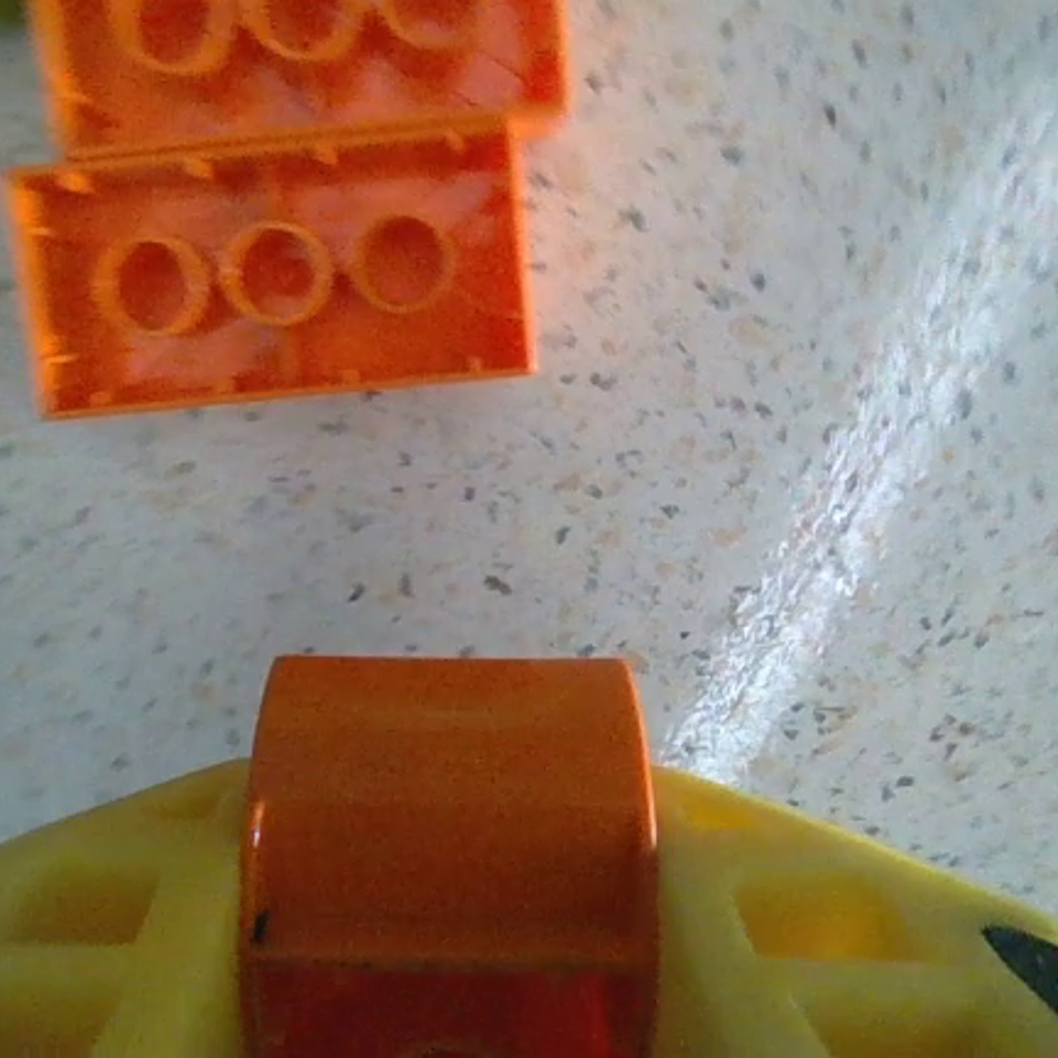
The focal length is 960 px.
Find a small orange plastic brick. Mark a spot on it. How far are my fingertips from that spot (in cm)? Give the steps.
Where the fingertips would meet: at (448, 819), depth ≈ 9.3 cm
Small orange plastic brick: at (449, 873), depth ≈ 7.1 cm
Ahead = object depth − fingertip depth = 7.1 − 9.3 = -2.2 cm
Right of the fingertips ≈ 0.0 cm
Down from the fingertips ≈ -0.4 cm
Distance = √(ahead² + right² + down²) = √((-2.2)² + 0.0² + (-0.4)²) = 2.2 cm
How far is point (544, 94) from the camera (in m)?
0.118
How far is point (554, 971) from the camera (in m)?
0.070
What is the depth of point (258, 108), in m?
0.122
